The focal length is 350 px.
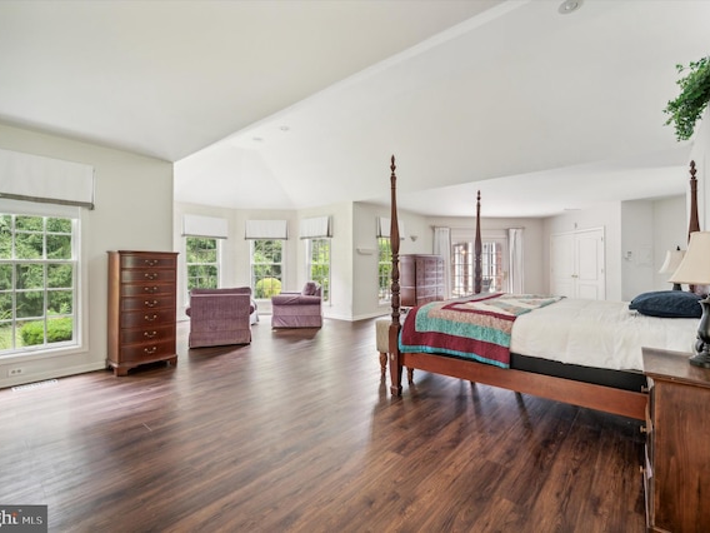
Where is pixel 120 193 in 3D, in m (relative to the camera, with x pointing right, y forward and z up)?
(-2.74, 4.12, 0.86)

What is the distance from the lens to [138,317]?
12.9 ft

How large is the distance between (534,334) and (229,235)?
680 centimetres

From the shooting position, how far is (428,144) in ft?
15.9

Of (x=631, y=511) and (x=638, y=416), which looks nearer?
(x=631, y=511)

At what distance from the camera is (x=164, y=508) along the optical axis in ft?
5.63

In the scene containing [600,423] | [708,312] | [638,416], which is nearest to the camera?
[708,312]

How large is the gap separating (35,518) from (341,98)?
3807 millimetres

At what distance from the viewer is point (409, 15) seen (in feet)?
6.41

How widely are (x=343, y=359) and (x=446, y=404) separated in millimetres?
1658

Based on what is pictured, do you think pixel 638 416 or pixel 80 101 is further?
pixel 80 101

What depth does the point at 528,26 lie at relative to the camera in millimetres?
2106

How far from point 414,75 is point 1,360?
4.63m

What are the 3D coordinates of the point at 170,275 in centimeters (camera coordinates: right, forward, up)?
(-222, 422, -11)

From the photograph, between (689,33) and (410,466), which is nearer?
(410,466)

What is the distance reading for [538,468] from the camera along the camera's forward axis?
201 centimetres

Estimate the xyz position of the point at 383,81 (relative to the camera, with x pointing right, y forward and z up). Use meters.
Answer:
(0.25, 2.99, 1.59)

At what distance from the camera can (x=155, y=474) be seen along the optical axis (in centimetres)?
199

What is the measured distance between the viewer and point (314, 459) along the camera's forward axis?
2134mm

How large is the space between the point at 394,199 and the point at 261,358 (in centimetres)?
260

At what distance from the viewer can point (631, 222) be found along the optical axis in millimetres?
6593

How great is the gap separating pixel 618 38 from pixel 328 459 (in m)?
3.99

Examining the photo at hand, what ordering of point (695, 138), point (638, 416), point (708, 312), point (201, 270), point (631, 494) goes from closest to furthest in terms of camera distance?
point (708, 312) → point (631, 494) → point (638, 416) → point (695, 138) → point (201, 270)
